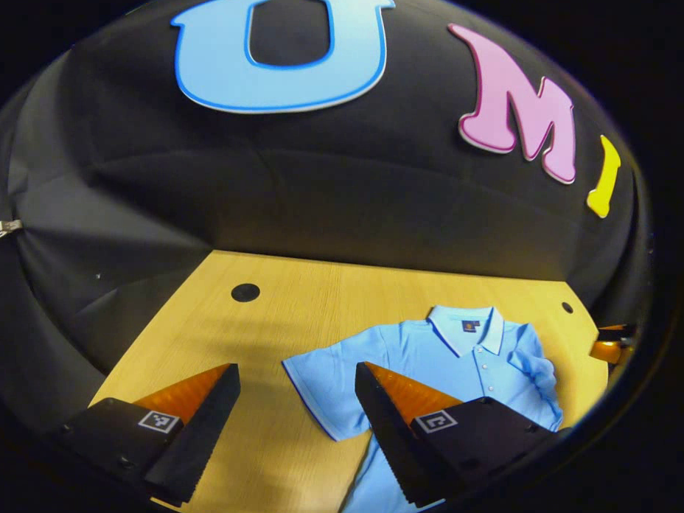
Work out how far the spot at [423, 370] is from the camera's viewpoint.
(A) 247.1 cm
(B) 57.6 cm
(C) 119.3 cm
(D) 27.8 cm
D
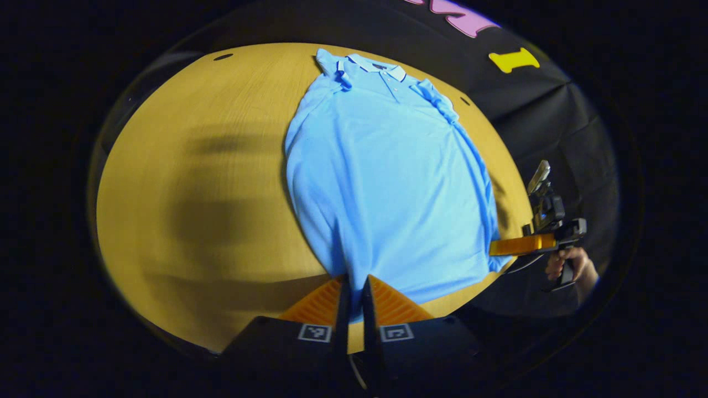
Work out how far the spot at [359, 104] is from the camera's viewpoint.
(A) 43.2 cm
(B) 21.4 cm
B
